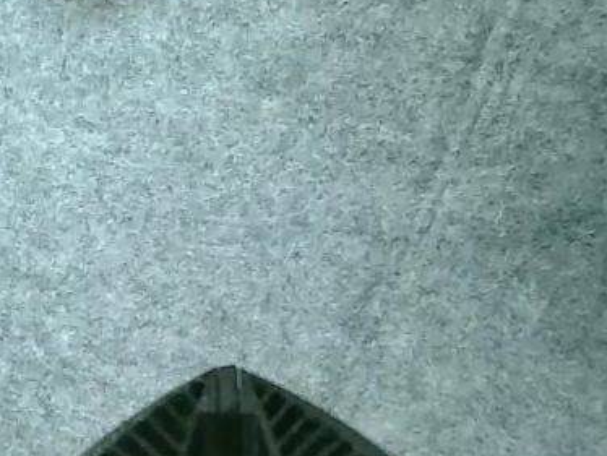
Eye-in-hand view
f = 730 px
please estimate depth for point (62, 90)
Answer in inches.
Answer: 10.9 inches.
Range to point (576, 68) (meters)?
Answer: 0.243 meters.
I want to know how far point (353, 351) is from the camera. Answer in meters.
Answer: 0.255 meters.
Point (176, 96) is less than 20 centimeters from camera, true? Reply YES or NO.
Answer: NO.
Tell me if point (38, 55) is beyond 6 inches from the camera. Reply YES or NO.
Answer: YES.
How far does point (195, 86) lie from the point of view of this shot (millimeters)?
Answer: 267 millimeters.
